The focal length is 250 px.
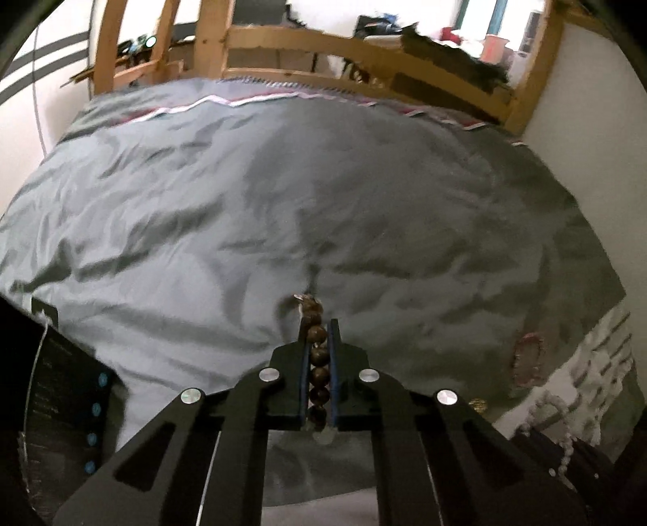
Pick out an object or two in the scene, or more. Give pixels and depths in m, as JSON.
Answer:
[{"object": "grey duvet", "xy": [201, 202], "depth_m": 0.180}]

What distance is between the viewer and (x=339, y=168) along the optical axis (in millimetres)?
263

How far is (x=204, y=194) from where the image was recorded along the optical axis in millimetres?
184

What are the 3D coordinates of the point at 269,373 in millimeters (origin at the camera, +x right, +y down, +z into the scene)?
(-17, 34, 76)

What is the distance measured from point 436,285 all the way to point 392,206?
9.6 centimetres

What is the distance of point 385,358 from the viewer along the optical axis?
0.541 ft

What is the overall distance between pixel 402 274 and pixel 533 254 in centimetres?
23.3

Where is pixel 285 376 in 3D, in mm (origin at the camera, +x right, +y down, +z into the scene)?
(-12, 36, 78)

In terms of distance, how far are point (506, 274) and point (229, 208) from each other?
0.989 ft

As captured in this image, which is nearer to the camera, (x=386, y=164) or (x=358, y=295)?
(x=358, y=295)

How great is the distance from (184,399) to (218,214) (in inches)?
5.94

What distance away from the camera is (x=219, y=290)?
6.00 inches

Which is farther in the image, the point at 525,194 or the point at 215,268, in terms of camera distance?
the point at 525,194

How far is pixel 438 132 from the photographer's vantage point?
0.361 meters

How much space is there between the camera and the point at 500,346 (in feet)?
0.591

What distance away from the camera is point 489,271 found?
0.778ft

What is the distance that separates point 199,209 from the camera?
17.7 centimetres

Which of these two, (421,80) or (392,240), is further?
(421,80)
